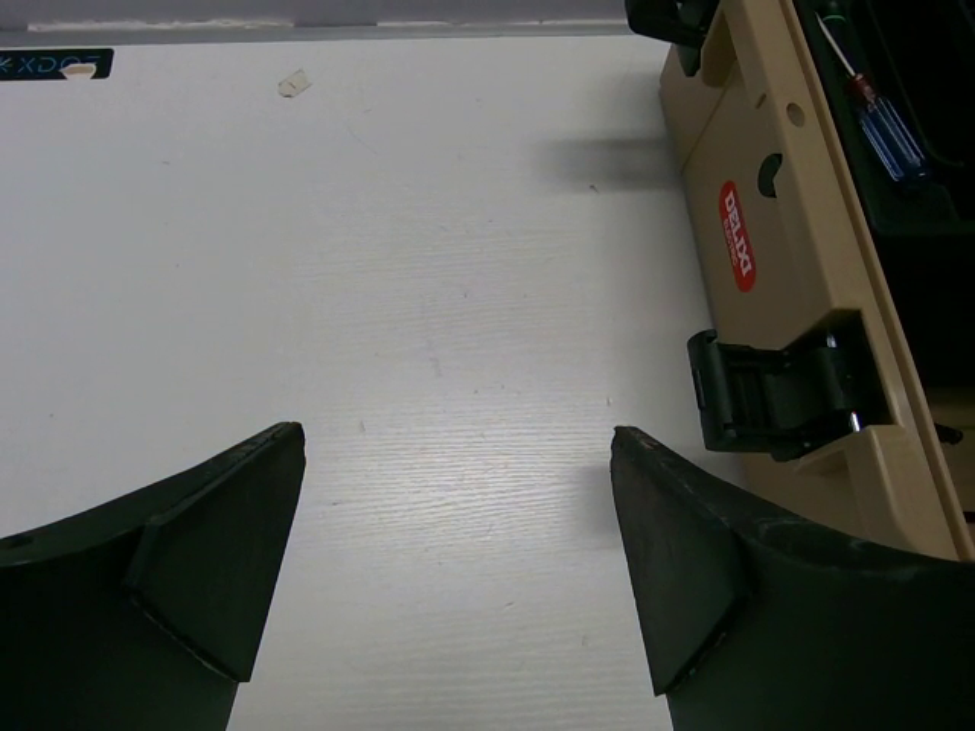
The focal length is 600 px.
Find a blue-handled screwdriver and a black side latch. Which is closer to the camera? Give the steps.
Blue-handled screwdriver: at (891, 140), depth ≈ 32.5 cm
Black side latch: at (794, 399), depth ≈ 26.9 cm
Depths: 26.9 < 32.5
Closer: black side latch
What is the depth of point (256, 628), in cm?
12.1
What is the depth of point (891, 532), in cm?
21.7
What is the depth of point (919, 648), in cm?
5.0
